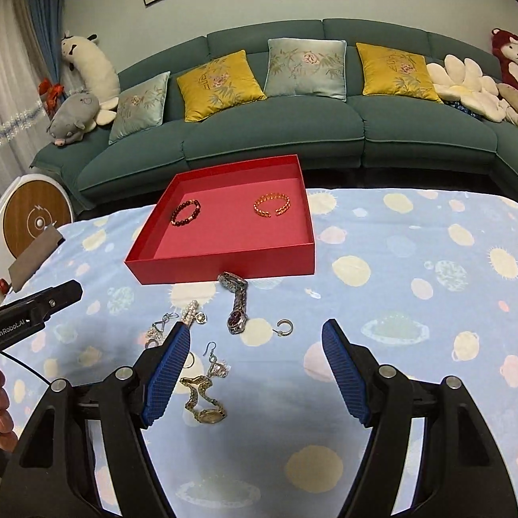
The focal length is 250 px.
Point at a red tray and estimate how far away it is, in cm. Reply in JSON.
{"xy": [222, 267], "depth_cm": 28.3}
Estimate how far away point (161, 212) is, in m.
0.394
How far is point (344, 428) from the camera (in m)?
0.160
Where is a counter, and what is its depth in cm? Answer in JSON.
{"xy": [413, 318], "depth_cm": 21.2}
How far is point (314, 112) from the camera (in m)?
0.798
